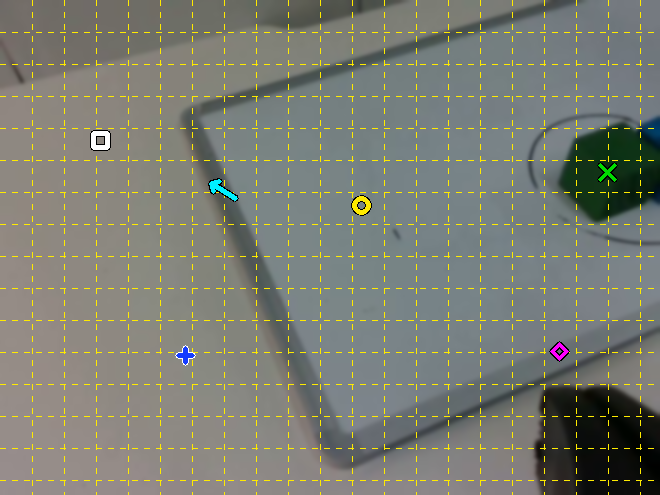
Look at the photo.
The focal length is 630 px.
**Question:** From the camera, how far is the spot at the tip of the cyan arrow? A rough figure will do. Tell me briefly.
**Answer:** About 22 inches from the camera.

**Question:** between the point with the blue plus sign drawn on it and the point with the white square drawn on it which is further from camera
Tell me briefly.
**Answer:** I'd go with the point with the white square drawn on it.

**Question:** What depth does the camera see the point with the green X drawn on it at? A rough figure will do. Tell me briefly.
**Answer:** I'd say 18 inches.

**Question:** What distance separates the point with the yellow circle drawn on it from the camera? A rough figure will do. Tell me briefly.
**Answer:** Looks like 21 inches.

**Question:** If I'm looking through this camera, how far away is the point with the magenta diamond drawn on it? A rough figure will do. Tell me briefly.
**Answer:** Approximately 17 inches.

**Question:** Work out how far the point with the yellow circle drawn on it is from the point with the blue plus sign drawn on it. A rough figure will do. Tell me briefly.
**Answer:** Looks like 7 inches.

